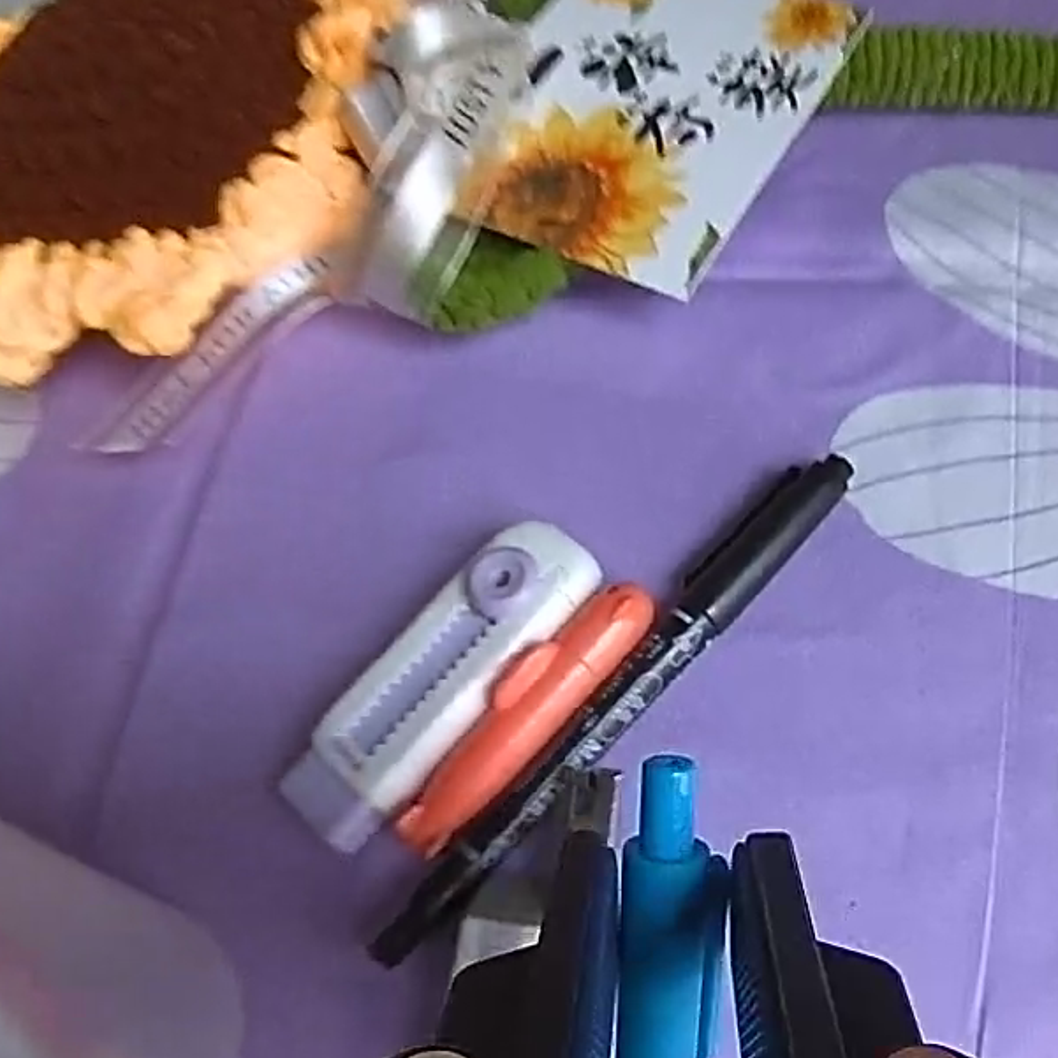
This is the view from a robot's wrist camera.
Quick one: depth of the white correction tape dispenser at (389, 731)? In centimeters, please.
The depth is 20.8 centimeters.
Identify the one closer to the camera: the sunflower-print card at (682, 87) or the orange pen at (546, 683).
The orange pen is closer.
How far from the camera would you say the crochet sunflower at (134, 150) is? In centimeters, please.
It's 25.3 centimeters away.
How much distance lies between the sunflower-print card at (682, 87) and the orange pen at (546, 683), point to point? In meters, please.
Roughly 0.159 meters in a straight line.
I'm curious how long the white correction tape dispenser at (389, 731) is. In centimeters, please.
It measures roughly 7.9 centimeters.
